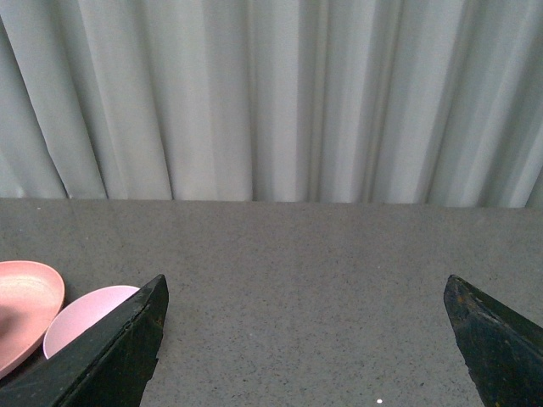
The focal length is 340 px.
The left/right displacement of the bowl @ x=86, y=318 relative to the tool tip is 24.1 centimeters left.
The vertical component of the bowl's offset from the gripper axis, in the wrist image, is 26.0 centimeters down.
Along the tool axis, the bowl sits beyond the tool tip by 21.6 centimeters.
